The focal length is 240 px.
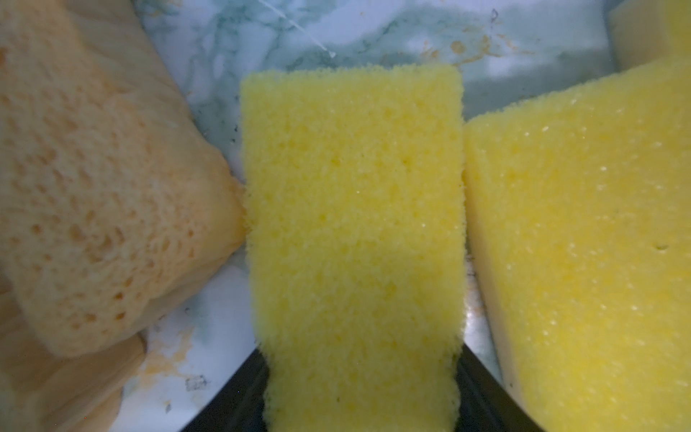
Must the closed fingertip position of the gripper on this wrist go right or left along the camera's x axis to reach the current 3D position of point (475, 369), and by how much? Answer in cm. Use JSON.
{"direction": "right", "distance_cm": 3.5}

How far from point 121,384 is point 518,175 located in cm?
15.9

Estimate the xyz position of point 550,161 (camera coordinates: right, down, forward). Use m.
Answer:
(0.058, -0.011, 0.075)

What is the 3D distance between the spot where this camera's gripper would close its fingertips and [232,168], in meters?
0.080

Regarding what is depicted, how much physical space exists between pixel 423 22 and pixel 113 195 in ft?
0.364

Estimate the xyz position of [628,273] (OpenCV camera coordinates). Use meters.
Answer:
(0.083, 0.022, 0.076)

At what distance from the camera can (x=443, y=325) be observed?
0.071 m

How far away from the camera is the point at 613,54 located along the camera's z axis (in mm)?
92

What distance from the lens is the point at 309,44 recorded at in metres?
0.092

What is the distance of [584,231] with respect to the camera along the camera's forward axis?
0.247 feet

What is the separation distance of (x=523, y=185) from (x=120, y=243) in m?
0.115

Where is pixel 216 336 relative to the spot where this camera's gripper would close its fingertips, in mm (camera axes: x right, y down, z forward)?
(-58, 1, 5)

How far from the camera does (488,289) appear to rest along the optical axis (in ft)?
0.285

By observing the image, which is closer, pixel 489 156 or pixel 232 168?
pixel 489 156

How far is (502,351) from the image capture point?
9.1 centimetres

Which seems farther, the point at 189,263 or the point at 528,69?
the point at 528,69

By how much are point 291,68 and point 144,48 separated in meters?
0.052

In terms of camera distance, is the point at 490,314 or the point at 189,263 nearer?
the point at 189,263

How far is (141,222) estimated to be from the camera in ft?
0.210

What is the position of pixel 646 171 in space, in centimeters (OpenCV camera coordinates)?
(8.8, -0.8, 7.5)

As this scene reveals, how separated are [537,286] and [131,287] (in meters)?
0.118

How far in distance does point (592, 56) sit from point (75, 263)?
0.586 ft

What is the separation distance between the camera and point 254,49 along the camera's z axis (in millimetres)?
92

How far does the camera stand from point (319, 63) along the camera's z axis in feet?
0.303

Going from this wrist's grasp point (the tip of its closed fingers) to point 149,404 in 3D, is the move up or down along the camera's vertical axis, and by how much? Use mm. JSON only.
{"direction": "down", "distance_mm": 28}
